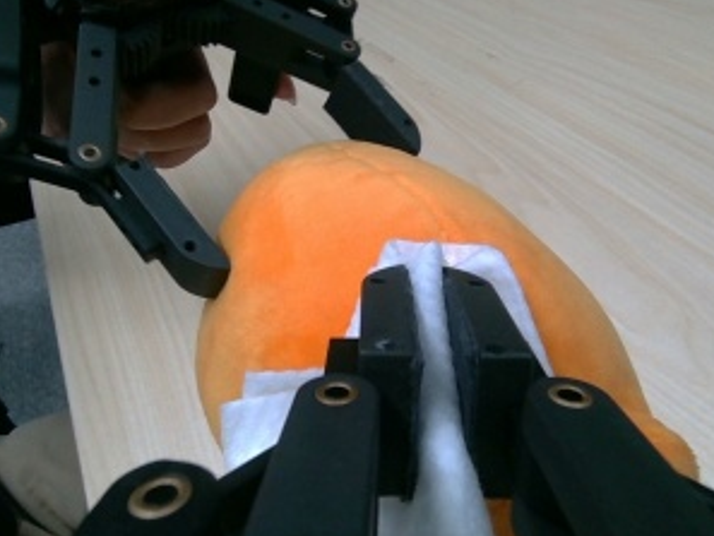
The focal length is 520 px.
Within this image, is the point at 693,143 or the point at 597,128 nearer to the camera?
the point at 693,143

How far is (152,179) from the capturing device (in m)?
0.144

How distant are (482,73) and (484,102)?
0.040 m

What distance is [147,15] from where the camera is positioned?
0.170 metres

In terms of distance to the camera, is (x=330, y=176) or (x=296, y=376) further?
(x=330, y=176)

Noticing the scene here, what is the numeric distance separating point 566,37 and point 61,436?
17.73 inches

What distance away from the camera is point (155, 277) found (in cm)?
29.5

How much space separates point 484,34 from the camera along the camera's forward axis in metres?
0.421

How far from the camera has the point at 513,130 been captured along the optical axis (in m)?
0.328

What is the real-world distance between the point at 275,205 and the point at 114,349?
167 mm

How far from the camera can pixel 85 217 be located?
346mm

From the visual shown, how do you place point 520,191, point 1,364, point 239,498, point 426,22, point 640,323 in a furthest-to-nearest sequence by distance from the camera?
point 1,364
point 426,22
point 520,191
point 640,323
point 239,498

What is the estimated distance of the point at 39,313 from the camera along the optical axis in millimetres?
1274

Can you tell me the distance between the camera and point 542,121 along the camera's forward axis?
331 millimetres

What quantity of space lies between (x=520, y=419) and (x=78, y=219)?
34.8 centimetres

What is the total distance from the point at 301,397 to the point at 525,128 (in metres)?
0.303

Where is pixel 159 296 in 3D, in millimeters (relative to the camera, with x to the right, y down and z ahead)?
(-106, 16, 285)

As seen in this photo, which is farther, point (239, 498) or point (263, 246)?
point (263, 246)

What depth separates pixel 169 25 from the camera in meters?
0.174

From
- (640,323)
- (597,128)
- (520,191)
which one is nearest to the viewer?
(640,323)

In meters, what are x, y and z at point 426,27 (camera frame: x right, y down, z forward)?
(0.060, -0.207, 0.448)

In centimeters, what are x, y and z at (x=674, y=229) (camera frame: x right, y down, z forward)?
(15.6, -1.9, 25.3)

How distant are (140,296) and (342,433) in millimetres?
255
